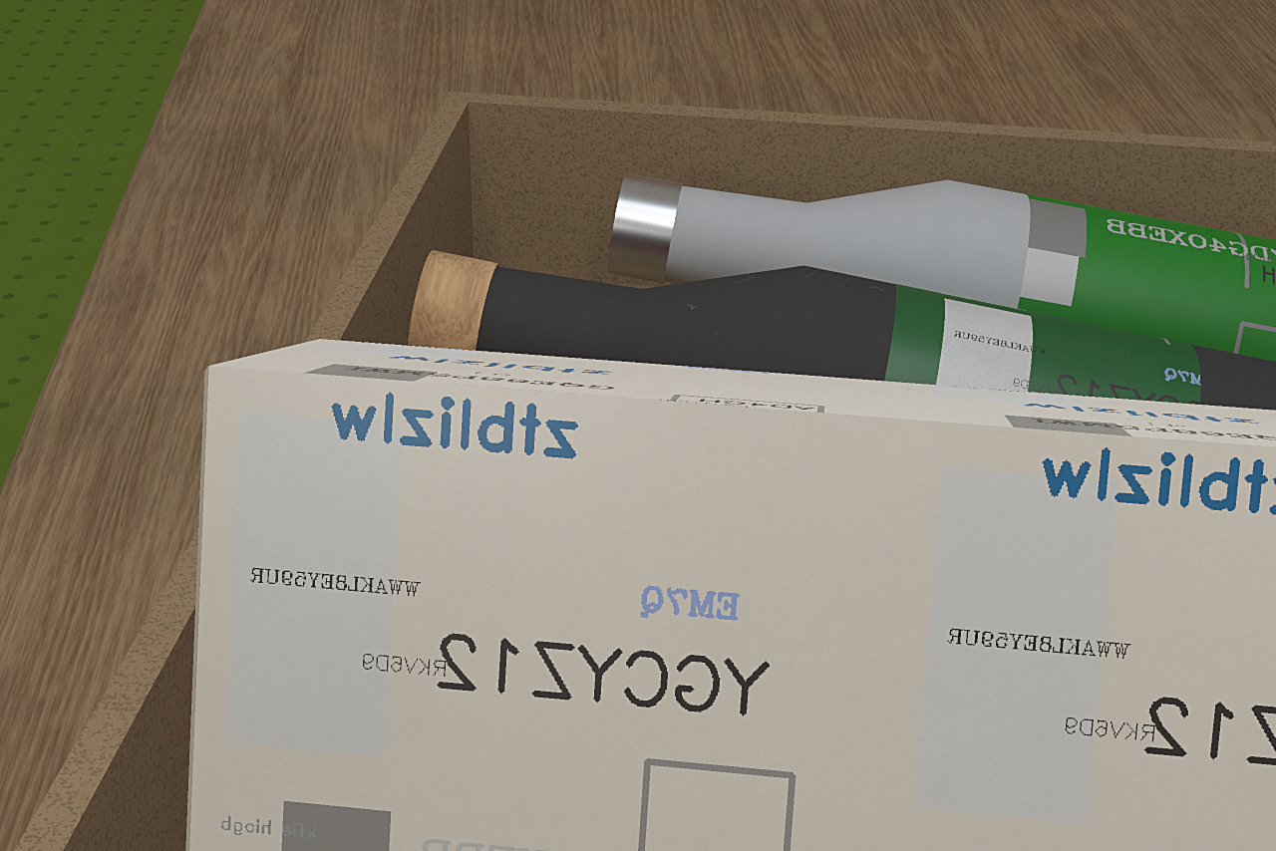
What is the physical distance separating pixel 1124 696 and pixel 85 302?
51.4cm

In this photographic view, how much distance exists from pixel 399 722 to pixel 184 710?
6.37 inches

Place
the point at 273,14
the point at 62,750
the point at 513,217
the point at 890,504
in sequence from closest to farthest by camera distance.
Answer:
the point at 890,504
the point at 62,750
the point at 513,217
the point at 273,14

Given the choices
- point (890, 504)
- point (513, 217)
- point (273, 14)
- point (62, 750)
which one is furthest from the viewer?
point (273, 14)

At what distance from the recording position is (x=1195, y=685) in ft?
0.808

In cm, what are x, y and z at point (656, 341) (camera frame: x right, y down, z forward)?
(0.5, -2.1, 47.5)

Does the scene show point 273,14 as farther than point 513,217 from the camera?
Yes

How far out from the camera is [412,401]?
253 mm

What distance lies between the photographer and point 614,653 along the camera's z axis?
254 mm

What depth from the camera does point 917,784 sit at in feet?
0.825

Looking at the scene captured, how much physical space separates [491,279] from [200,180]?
1.081ft

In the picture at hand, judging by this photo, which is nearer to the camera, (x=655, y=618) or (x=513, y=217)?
(x=655, y=618)

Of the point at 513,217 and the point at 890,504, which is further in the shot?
the point at 513,217

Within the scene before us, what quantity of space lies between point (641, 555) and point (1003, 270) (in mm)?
313

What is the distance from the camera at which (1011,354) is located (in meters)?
0.467

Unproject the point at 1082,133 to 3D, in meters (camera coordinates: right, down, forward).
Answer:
(0.146, -0.096, 0.637)

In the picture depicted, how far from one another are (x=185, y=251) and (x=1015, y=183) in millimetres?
304

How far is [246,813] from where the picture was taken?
0.859 feet

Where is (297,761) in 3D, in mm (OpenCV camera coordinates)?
(-46, 45, 260)

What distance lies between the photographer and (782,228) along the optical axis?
21.99 inches

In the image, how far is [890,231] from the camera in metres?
0.550

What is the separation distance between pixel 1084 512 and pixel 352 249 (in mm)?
513

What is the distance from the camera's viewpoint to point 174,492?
1.909 ft
